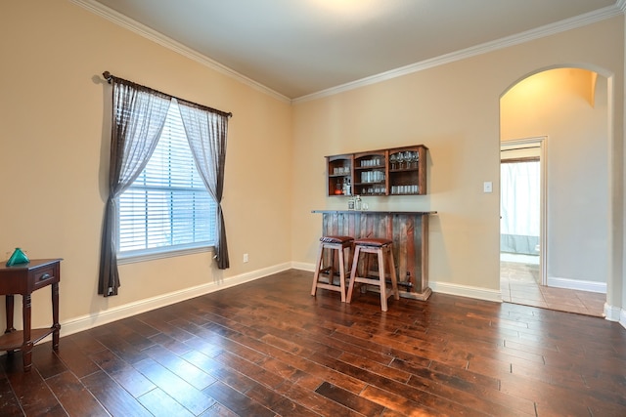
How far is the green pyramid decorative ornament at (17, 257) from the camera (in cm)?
187.4
